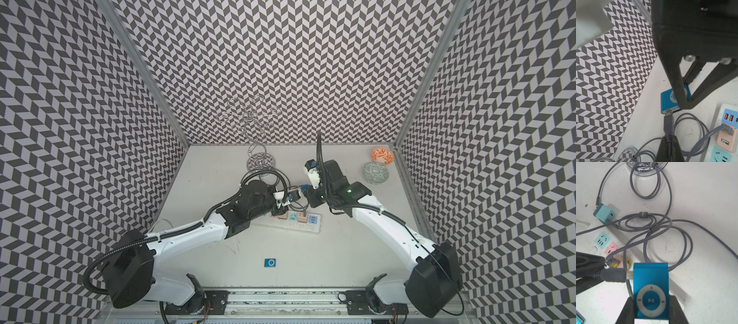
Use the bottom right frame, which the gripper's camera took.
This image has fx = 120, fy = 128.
**Question:** I'm about to grab the teal charger at pixel (x=603, y=213). How wide is it?
a: 115 millimetres
b: 56 millimetres
**Answer:** b

**Question:** how far away is the teal charger at pixel (x=603, y=213) from the camera in this shot
a: 324 millimetres
b: 205 millimetres
**Answer:** a

**Question:** dist the teal charger at pixel (x=603, y=213) to the power strip at pixel (x=676, y=290)?
a: 638 millimetres
b: 995 millimetres
c: 262 millimetres
d: 409 millimetres
**Answer:** c

